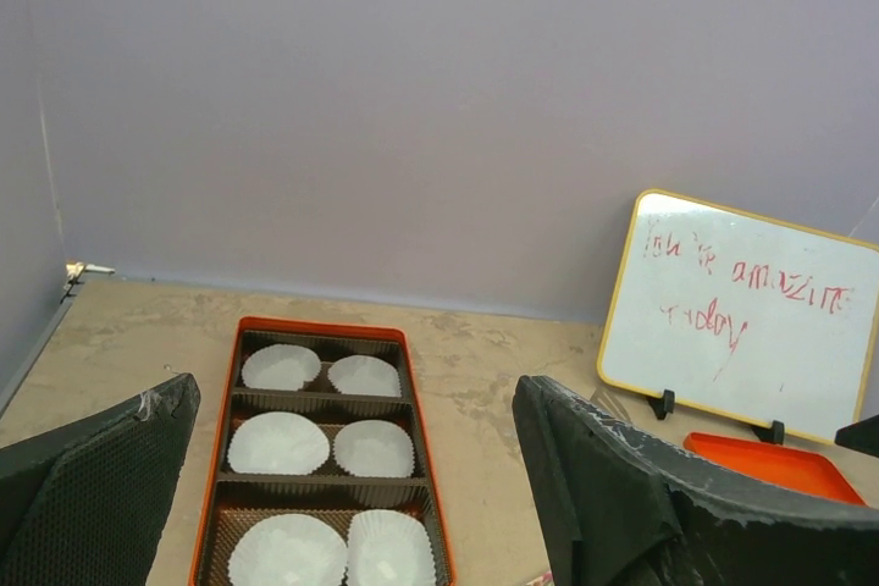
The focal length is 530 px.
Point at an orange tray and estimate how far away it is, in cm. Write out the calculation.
Position in the image: (795, 469)
Opposite edges: (684, 443), (847, 482)
Size in the image = sqrt((847 - 684)^2 + (482 - 443)^2) = 168 px
Physical size: about 20.6 cm
Distance = focal length * physical size / size in the image = 530 * 20.6 / 168 = 65.0 cm
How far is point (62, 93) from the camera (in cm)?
59.6
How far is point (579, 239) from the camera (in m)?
0.782
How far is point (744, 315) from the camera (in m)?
0.703
